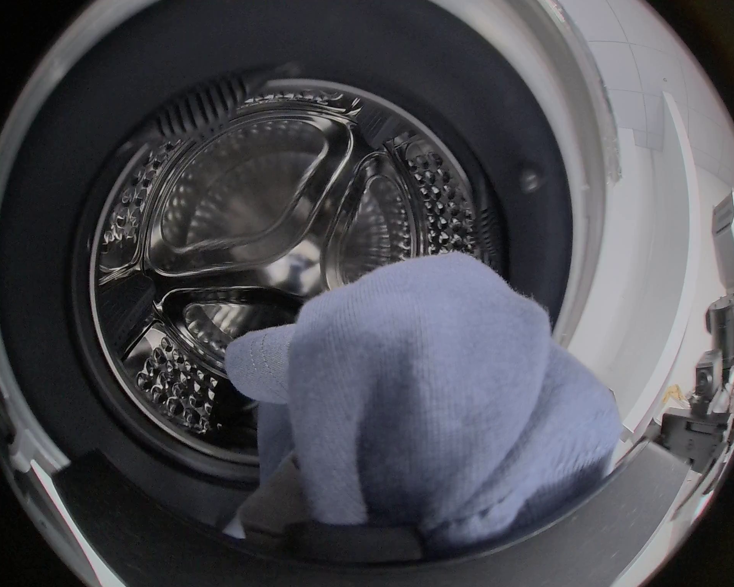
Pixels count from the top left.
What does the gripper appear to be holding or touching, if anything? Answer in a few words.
A lavender-blue piece of fabric
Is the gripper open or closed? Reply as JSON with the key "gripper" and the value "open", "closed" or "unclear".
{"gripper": "unclear"}
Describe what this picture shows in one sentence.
A bunched lavender-blue cloth is in front of the open door of a washing machine or dryer, with its shiny perforated metal drum visible behind it.
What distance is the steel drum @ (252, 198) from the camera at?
The camera is 0.249 m from the steel drum @ (252, 198).
